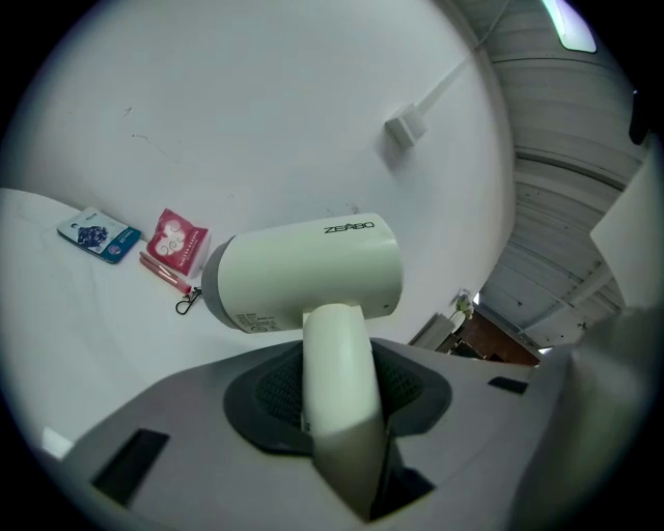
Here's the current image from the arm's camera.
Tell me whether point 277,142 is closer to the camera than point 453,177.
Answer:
Yes.
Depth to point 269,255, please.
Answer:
Looks like 3.2in.
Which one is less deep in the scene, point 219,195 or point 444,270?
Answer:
point 219,195
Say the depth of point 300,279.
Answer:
That's 3.2in.
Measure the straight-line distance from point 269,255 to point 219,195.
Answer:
About 10.8in apart.
